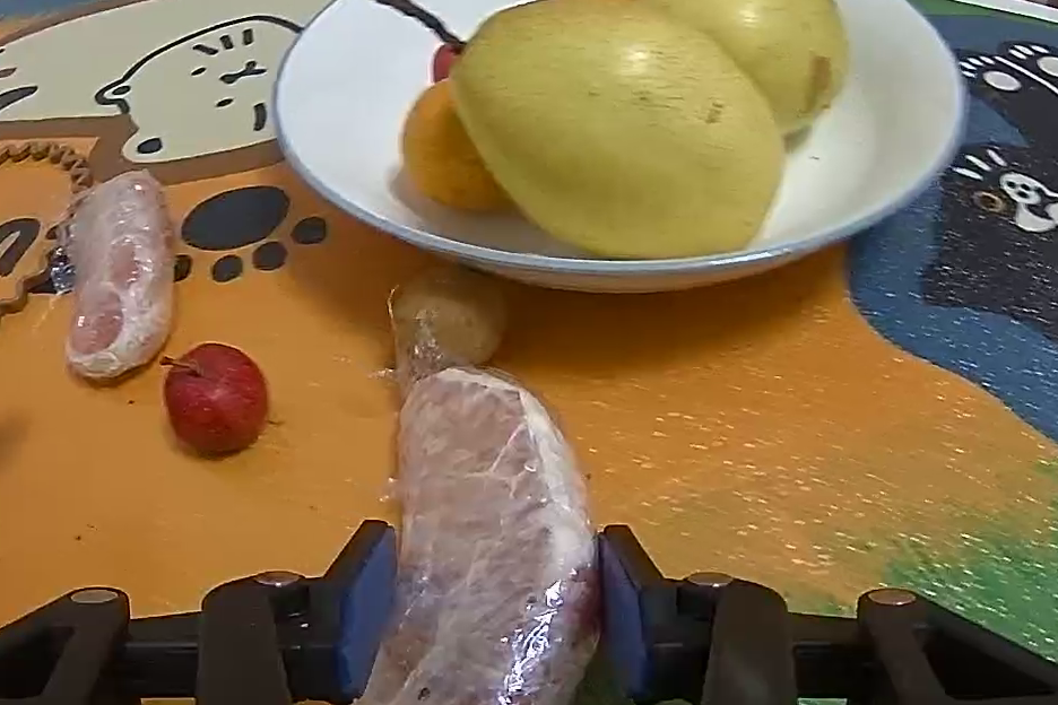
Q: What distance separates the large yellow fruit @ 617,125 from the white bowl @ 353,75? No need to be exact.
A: It's about 13 centimeters.
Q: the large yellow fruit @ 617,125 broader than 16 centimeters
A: nope
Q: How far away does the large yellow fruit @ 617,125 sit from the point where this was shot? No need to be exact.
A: Approximately 17 centimeters.
